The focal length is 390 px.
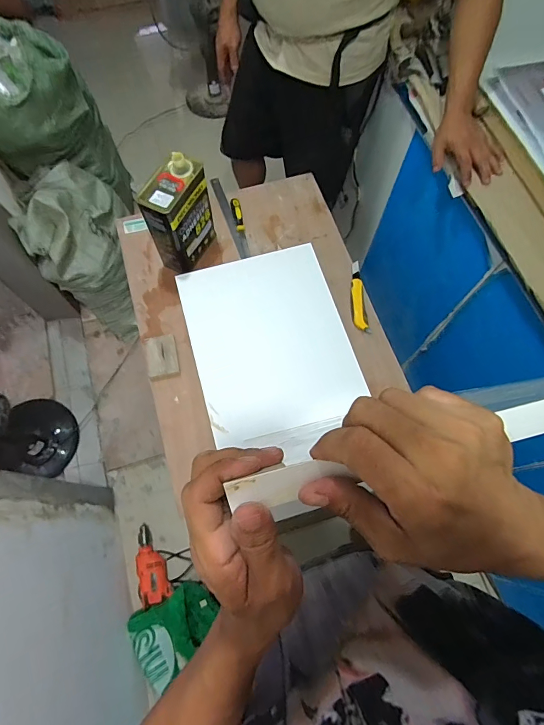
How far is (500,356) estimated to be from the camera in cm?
96.0

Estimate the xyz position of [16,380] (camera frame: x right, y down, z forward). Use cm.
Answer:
(-92.8, 6.5, 140.8)

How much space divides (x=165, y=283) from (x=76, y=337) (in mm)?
694

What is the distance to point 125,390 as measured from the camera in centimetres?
146.9

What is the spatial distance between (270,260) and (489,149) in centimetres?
54.4

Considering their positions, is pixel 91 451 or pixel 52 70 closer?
pixel 52 70

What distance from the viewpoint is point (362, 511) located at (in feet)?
0.690

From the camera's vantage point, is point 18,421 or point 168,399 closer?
point 168,399

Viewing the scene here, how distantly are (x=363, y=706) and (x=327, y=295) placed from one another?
2.725 ft

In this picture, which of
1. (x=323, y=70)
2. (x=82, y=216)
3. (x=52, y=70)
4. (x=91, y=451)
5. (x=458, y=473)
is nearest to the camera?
(x=458, y=473)

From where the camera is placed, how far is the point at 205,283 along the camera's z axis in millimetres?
996

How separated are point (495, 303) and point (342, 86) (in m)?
0.641

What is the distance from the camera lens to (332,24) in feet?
2.797

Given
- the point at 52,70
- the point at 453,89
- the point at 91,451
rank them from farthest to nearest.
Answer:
the point at 91,451, the point at 52,70, the point at 453,89

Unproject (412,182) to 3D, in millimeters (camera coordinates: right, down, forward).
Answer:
(384, -490, 1055)

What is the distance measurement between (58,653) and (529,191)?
1354mm

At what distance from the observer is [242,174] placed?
4.885 ft

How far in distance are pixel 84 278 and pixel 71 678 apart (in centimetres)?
106.1

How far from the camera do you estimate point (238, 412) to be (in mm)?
884

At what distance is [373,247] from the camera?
138.0 cm

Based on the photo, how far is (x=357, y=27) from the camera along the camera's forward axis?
850mm

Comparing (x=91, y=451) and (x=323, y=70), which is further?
(x=91, y=451)

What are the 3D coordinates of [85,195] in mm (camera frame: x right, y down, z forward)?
(-590, -529, 1224)
